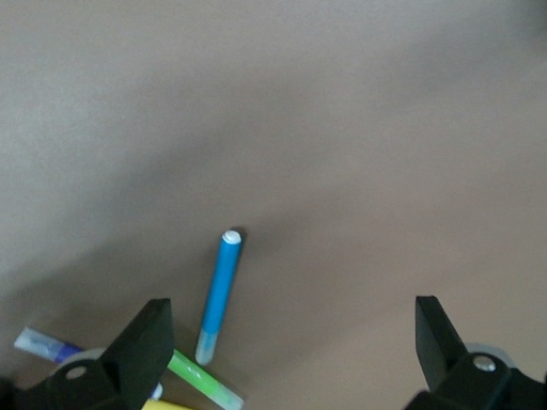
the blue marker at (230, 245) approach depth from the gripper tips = 17 cm
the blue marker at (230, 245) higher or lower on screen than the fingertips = Higher
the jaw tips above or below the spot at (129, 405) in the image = Above
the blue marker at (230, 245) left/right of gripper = Left
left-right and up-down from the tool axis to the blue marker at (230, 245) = Left: 6 cm, then down: 3 cm
